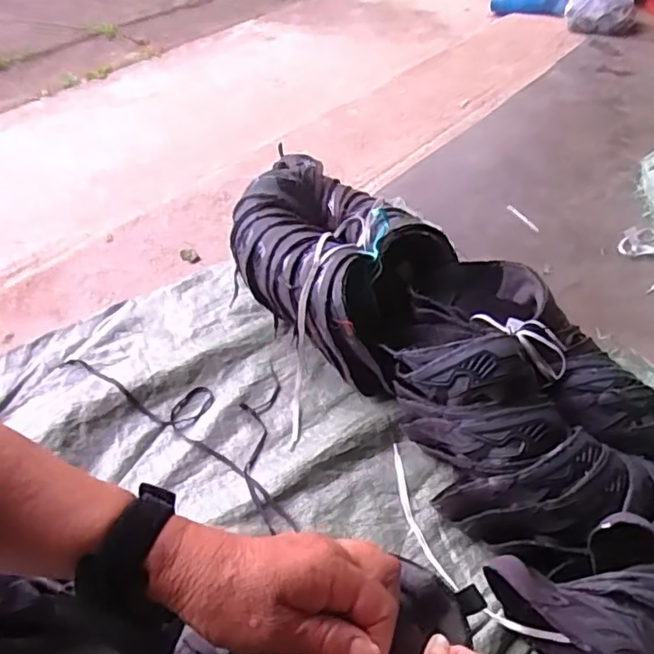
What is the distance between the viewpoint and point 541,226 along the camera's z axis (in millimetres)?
1381

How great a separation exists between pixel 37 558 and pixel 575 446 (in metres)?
0.637

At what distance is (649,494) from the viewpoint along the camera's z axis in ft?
2.413

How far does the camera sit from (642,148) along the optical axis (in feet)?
5.303

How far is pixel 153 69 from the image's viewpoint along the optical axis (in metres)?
2.057

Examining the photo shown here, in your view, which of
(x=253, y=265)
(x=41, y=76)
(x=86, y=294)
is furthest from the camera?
(x=41, y=76)

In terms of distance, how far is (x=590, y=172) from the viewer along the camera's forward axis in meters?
1.531

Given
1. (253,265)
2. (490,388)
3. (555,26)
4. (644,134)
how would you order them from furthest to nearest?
(555,26)
(644,134)
(253,265)
(490,388)

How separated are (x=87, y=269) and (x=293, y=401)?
0.576 meters

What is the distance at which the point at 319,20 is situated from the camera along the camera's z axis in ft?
7.961

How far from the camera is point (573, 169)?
1.541 m

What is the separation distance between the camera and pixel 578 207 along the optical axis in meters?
1.444

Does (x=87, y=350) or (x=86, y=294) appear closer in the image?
(x=87, y=350)

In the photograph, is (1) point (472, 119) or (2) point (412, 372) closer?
(2) point (412, 372)

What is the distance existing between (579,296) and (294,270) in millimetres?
625

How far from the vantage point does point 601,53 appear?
83.50 inches

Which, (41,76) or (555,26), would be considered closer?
(41,76)

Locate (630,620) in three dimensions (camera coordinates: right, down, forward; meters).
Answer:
(0.327, 0.315, 0.619)

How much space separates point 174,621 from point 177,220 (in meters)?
1.114

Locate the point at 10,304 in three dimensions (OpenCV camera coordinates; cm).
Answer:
(-62.6, -4.6, 122.9)

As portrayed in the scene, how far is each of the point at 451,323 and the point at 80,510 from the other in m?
0.709

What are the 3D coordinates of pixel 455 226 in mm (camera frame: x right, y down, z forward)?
(308, -238, 1391)

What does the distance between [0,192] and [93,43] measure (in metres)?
0.991
